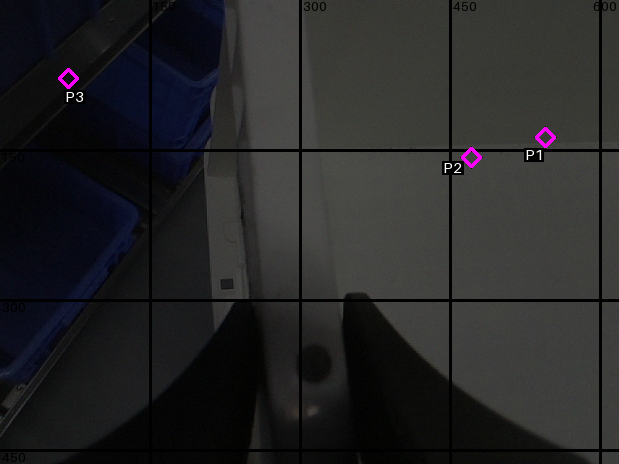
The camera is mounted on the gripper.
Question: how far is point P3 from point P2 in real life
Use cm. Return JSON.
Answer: {"value_cm": 40.5}

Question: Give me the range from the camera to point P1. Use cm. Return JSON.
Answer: {"value_cm": 36.1}

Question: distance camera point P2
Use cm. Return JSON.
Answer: {"value_cm": 35.7}

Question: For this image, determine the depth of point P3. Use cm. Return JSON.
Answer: {"value_cm": 50.0}

